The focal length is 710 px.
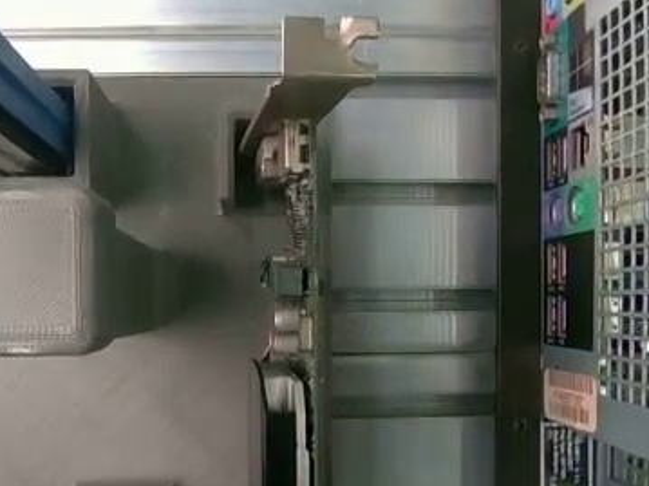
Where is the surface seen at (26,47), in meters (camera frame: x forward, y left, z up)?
(0.265, 0.110, 0.072)

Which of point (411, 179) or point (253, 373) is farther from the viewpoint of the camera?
point (411, 179)

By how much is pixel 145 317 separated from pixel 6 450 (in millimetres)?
80

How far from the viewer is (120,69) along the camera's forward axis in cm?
26.7

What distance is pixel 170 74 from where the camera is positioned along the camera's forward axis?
268mm

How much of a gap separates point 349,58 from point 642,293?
0.104m

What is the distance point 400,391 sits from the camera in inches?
10.52

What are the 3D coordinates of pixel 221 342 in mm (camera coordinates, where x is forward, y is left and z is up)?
(258, 38, -37)

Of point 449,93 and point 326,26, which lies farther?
point 449,93

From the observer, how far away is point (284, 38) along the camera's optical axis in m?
0.142

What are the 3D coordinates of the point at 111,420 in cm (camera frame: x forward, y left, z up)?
(25.1, 7.8, -6.5)

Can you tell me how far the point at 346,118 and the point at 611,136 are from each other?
0.097 m

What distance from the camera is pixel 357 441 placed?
264 mm

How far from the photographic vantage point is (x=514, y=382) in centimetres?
25.2

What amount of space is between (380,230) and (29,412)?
5.75 inches

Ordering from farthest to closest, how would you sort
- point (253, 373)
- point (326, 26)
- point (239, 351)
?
point (239, 351) → point (253, 373) → point (326, 26)

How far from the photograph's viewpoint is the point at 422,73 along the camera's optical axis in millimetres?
277

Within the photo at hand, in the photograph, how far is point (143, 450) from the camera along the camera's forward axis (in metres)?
0.251

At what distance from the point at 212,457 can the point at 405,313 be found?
9.0 centimetres

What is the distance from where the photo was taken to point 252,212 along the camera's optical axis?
0.256 m

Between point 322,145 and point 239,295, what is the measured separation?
63 millimetres

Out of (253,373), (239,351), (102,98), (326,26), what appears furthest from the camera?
(239,351)

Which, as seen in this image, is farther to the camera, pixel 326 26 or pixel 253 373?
pixel 253 373
